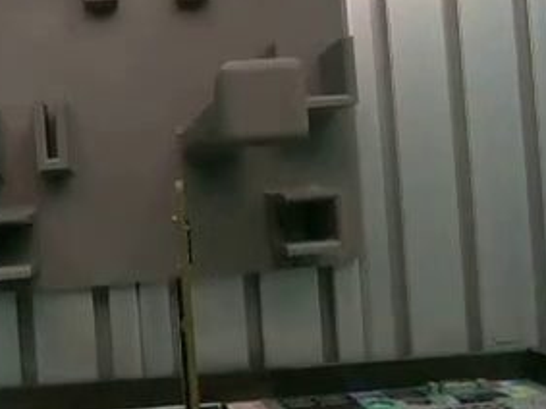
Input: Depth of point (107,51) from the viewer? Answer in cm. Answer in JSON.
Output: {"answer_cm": 38.7}
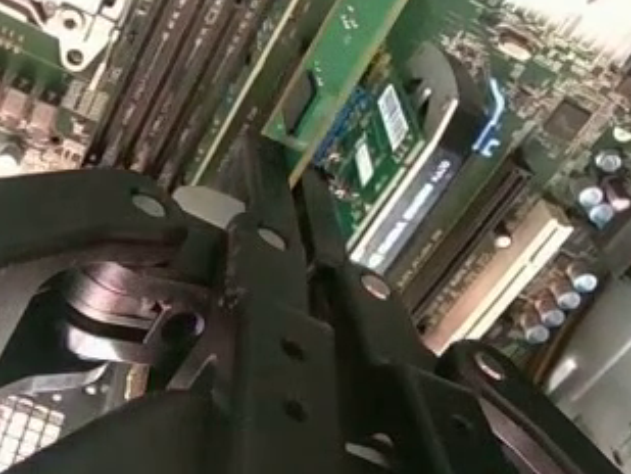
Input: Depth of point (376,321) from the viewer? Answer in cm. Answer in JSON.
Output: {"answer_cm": 12.7}
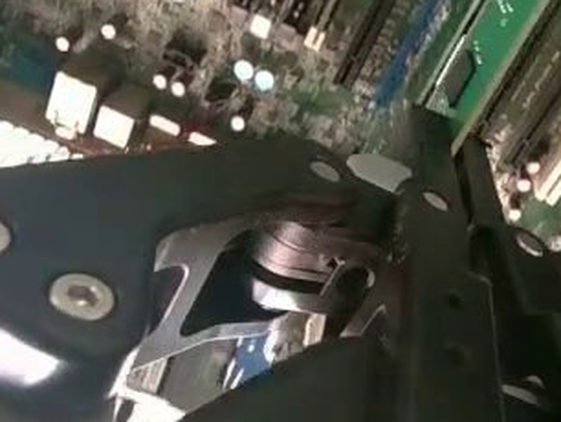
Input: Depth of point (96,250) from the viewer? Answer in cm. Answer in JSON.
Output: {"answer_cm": 8.4}
